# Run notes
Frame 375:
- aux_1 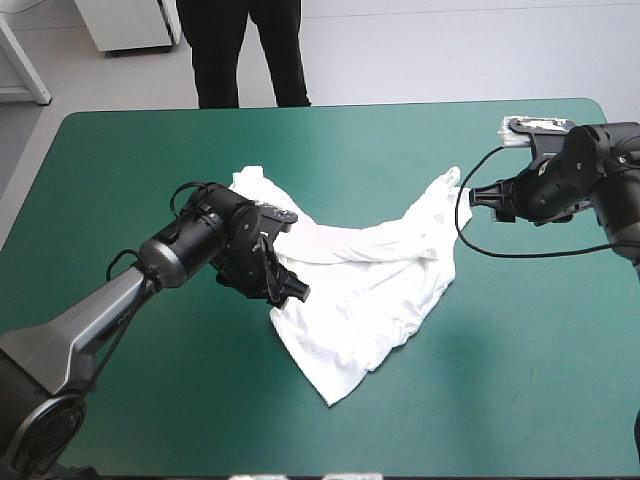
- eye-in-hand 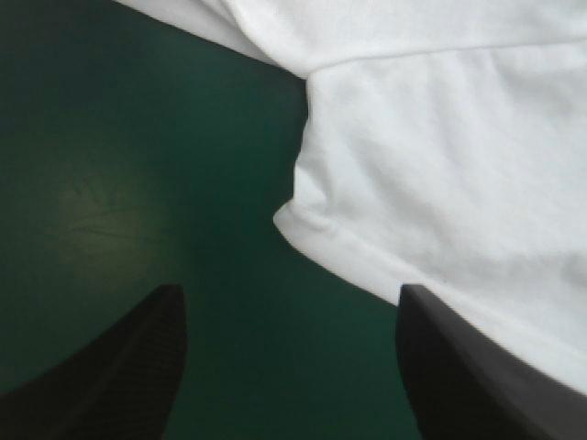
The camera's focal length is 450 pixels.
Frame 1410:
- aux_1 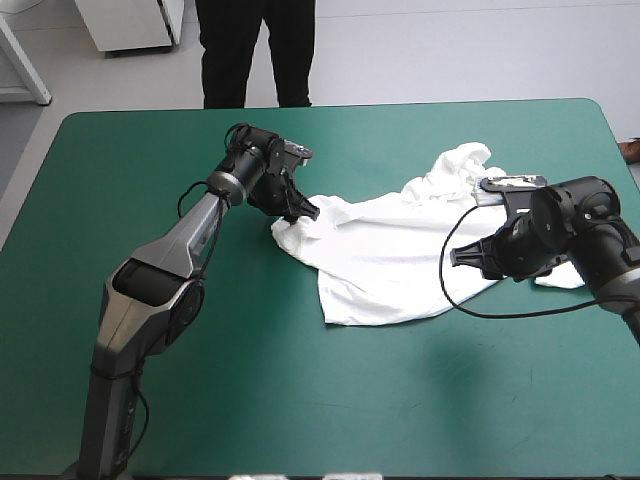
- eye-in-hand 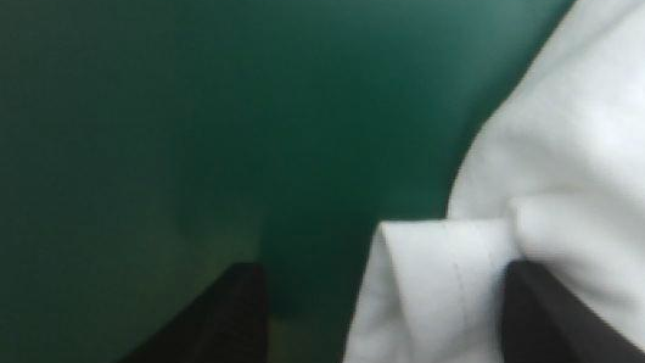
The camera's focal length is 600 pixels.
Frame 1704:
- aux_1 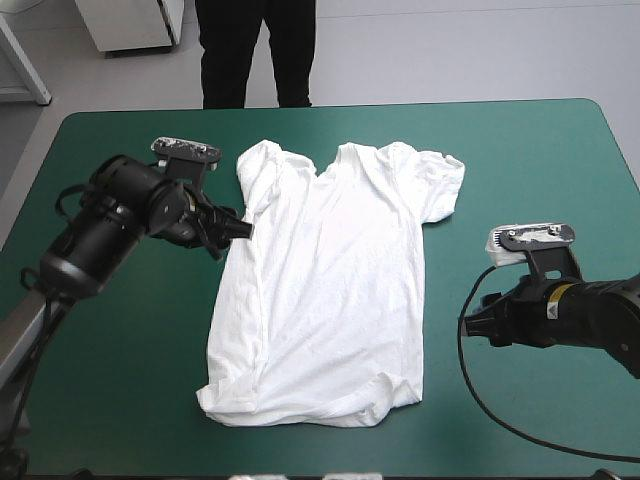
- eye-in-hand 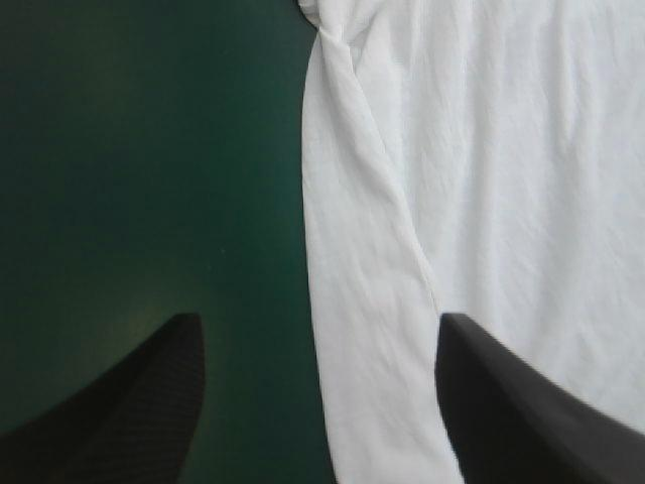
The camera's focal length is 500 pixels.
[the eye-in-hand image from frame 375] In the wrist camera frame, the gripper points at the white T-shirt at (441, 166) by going up.
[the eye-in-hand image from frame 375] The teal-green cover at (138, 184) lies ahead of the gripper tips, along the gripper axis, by 8.8 centimetres.
